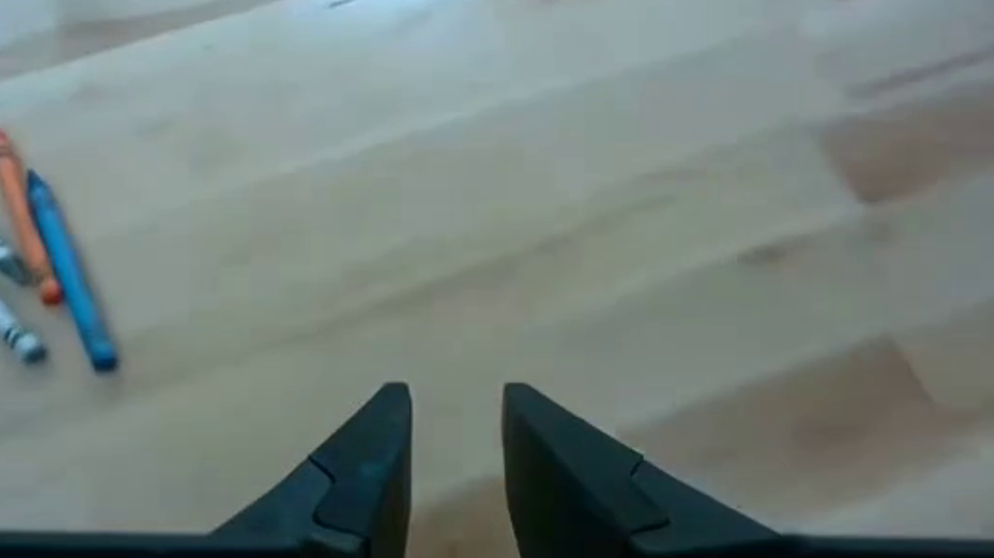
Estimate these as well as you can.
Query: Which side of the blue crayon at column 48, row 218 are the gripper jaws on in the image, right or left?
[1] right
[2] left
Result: 1
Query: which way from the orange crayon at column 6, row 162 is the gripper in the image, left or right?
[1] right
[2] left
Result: 1
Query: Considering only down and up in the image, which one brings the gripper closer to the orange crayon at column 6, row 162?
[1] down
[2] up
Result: 2
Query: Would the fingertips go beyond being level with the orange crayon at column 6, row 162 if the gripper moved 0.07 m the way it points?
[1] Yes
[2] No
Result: 2
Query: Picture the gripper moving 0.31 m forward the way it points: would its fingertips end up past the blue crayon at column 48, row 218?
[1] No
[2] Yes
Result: 2
